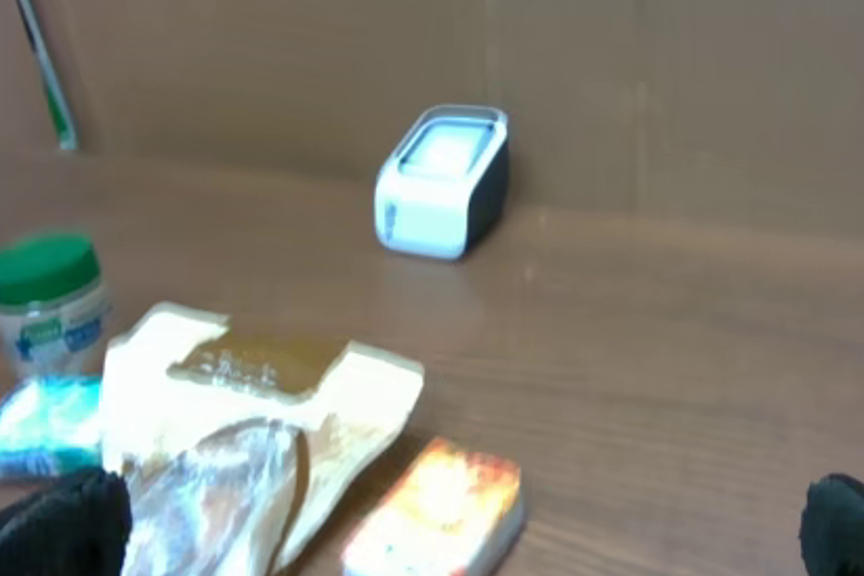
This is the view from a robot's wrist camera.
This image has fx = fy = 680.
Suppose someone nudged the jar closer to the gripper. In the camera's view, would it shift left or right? Right
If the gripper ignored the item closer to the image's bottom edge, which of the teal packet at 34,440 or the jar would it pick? The jar
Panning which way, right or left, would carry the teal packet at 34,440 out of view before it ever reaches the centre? Right
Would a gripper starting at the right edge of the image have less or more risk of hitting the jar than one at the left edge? Less
